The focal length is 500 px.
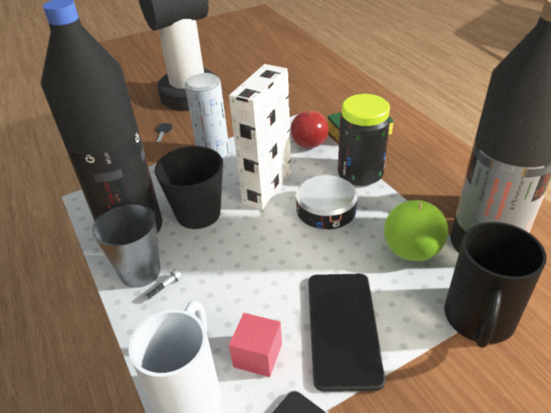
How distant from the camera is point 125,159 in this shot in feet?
1.973

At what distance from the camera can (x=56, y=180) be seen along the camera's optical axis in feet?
6.004

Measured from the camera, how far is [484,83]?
220.7 cm

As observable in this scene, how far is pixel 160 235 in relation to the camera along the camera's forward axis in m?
0.698

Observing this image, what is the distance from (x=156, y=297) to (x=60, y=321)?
2.894 feet

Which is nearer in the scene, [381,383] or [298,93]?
[381,383]

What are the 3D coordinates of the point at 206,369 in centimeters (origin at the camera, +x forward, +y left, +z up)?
(45.2, 6.1, -14.7)

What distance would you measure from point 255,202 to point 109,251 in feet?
0.741

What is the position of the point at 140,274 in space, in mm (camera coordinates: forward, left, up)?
(612, 163, -82)

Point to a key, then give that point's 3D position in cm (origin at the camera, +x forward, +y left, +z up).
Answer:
(163, 129), at (90.0, 20.0, 13.7)

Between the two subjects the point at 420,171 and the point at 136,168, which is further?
the point at 420,171

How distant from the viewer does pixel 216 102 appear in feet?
2.478

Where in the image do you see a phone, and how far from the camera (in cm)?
(344, 334), 55.5 cm

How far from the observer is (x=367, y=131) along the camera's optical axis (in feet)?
2.253

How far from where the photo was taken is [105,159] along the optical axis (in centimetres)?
58.7

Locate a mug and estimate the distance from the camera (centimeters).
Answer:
(171, 352), 50.5 centimeters

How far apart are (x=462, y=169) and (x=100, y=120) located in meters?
0.532

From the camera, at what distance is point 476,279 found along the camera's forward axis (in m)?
0.498

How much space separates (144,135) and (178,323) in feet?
1.637

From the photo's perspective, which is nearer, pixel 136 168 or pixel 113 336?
pixel 136 168
